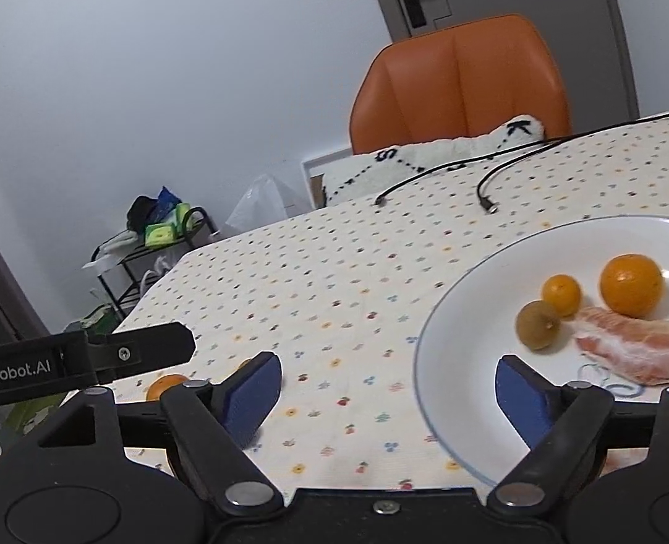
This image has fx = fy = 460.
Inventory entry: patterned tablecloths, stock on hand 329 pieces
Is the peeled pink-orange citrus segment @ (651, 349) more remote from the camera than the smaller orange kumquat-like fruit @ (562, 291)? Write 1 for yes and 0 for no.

0

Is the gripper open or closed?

Open

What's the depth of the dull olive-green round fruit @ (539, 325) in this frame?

9.1 in

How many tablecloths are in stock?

329 pieces

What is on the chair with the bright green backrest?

The backrest is orange-brown; a white patterned cushion is on it.

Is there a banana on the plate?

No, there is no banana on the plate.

